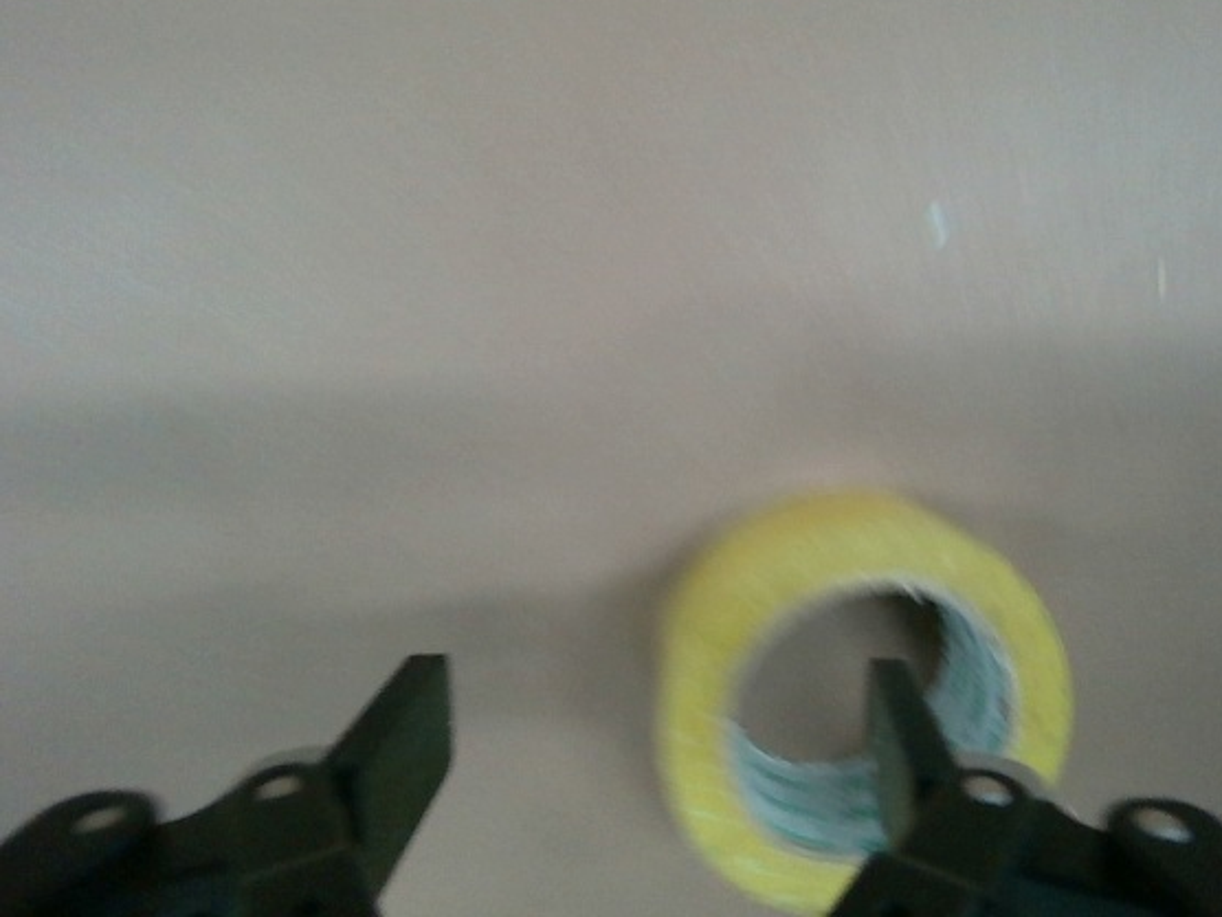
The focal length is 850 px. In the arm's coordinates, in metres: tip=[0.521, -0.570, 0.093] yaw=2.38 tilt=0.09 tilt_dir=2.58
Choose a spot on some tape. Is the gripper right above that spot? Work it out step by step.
Tape: at (783, 827)
Spot straight below the gripper: (650, 577)
Error right in the image ≈ 0.035 m
Error up in the image ≈ -0.062 m
Image right, in the arm's axes = (cos(yaw), sin(yaw)) = (cos(2.38), sin(2.38)) = (-0.724, 0.690)
Image up, in the arm's axes = (-sin(yaw), cos(yaw)) = (-0.690, -0.724)
Move = error right * image right + error up * image up = 0.035 * (-0.724, 0.690) + (-0.062) * (-0.690, -0.724) = (0.017, 0.069) m
Target = tip + move = (0.521, -0.570) + (0.017, 0.069) = (0.538, -0.501) m
Length of the move = sqrt(0.017^2 + 0.069^2) = 0.071 m
Lined up (within 0.02 m)? 0.071 >= 0.02, so no
